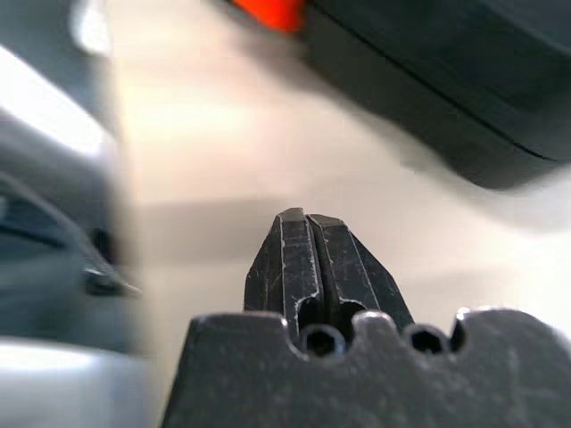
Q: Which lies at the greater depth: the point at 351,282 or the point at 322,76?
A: the point at 322,76
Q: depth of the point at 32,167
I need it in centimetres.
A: 29.1 centimetres
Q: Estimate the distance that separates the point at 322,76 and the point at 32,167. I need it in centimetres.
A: 25.7 centimetres
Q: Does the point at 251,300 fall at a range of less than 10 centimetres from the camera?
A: yes
